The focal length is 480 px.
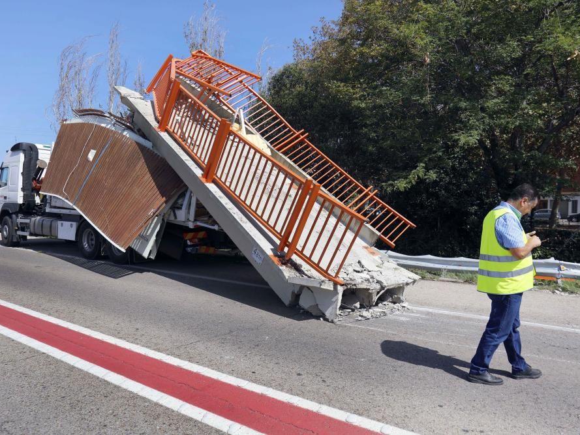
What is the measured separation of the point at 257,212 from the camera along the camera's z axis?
7.47m

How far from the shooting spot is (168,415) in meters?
3.68

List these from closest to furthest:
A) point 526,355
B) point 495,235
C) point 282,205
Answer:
point 495,235 < point 526,355 < point 282,205

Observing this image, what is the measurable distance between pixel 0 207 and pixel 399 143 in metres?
12.3

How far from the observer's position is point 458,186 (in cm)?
1411

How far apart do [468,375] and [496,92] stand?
8.98m

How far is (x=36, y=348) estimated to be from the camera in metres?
5.20

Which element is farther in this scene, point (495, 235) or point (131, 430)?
point (495, 235)

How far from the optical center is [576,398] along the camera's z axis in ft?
13.2

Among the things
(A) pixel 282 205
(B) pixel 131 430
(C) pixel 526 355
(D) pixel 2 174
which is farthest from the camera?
(D) pixel 2 174

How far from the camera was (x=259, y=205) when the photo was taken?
24.8 ft

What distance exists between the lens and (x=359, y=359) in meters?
4.93

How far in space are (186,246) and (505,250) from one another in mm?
7473

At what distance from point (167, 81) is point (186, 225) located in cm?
298

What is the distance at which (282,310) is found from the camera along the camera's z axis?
6968mm

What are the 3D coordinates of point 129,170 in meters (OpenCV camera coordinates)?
(-3.27, -0.96, 9.72)

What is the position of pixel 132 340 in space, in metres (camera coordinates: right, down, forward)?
(-1.82, 1.42, 5.51)

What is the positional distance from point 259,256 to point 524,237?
386 centimetres

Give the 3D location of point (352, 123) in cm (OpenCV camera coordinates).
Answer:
(202, -303, 1544)

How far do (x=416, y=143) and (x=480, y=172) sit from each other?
2386 mm

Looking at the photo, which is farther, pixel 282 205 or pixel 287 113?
pixel 287 113

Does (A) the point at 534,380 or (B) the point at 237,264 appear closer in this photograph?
(A) the point at 534,380

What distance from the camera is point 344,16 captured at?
16554mm
